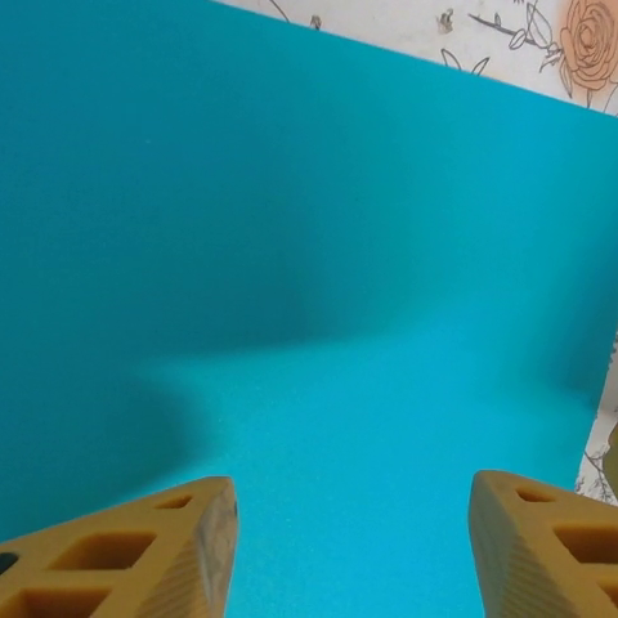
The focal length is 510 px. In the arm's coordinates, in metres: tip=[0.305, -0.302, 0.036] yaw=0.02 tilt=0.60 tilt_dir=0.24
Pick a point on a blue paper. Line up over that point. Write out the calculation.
Blue paper: at (317, 267)
Going straight down, the gripper lands at: (287, 435)
Gap right in the picture ≈ 0.009 m
Gap up in the picture ≈ 0.038 m
Picture right, in the arm's axes = (cos(yaw), sin(yaw)) = (cos(0.02), sin(0.02)) = (1.000, 0.020)
Picture up, in the arm's axes = (-sin(yaw), cos(yaw)) = (-0.020, 1.000)
Move = gap right × picture right + gap up × picture up = 0.009 × (1.000, 0.020) + 0.038 × (-0.020, 1.000) = (0.008, 0.038) m
New position = tip + move = (0.305, -0.302) + (0.008, 0.038) = (0.313, -0.264) m
Length of the move = √(0.008² + 0.038²) = 0.039 m
Lined up before moving (within 0.02 m)? 0.039 ≥ 0.02, so no
